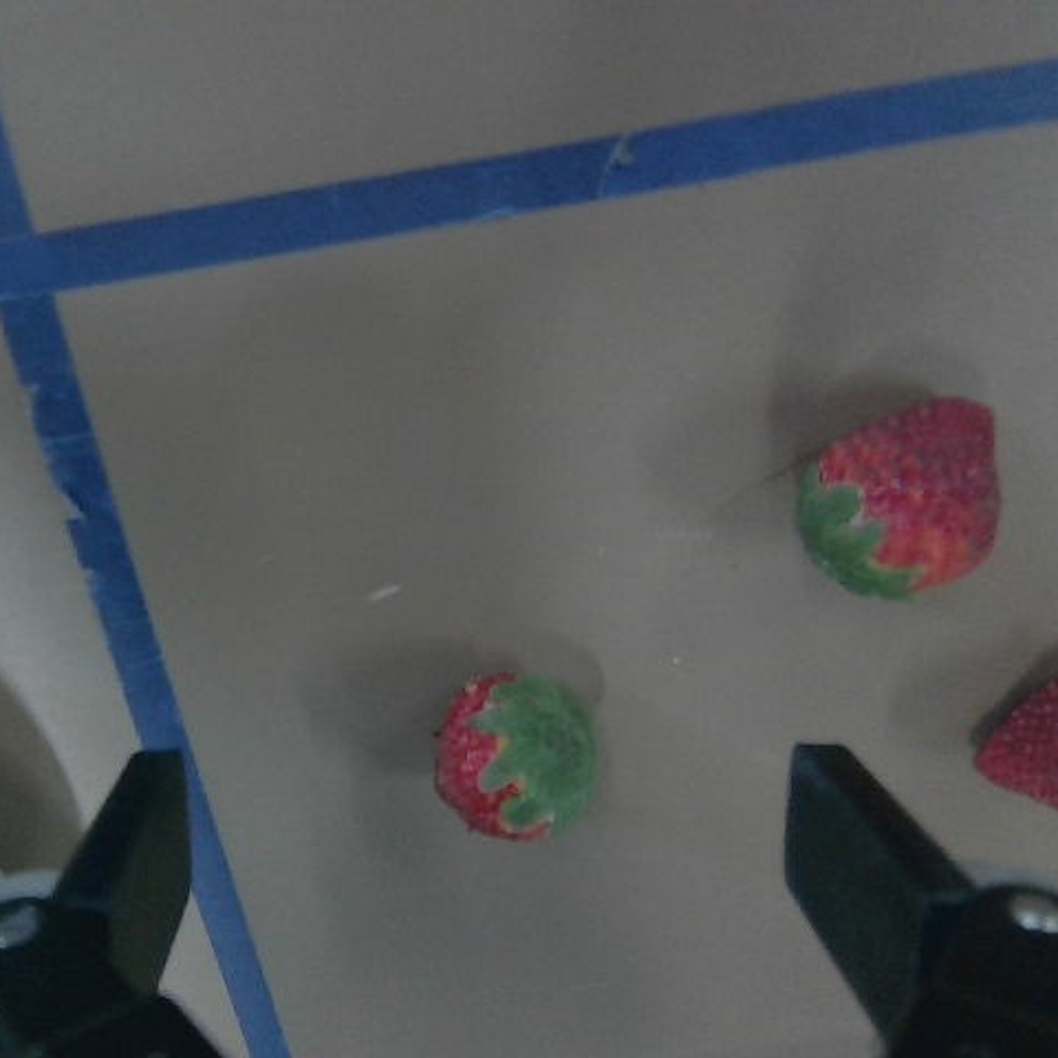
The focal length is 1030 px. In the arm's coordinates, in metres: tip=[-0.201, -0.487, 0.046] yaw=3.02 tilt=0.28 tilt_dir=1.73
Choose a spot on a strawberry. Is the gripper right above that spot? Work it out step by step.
Strawberry: pixel (895, 501)
Going straight down, the gripper lands at: (455, 612)
Offset right in the image: about 0.071 m
Offset up in the image: about 0.032 m
Image right, in the arm's axes = (cos(yaw), sin(yaw)) = (cos(3.02), sin(3.02)) = (-0.993, 0.121)
Image up, in the arm's axes = (-sin(yaw), cos(yaw)) = (-0.121, -0.993)
Move = offset right * image right + offset up * image up = 0.071 * (-0.993, 0.121) + 0.032 * (-0.121, -0.993) = (-0.074, -0.023) m
New position = tip + move = (-0.201, -0.487) + (-0.074, -0.023) = (-0.275, -0.510) m
Length of the move = sqrt((-0.074)^2 + (-0.023)^2) = 0.077 m
Lined up (within 0.02 m)? 0.077 >= 0.02, so no
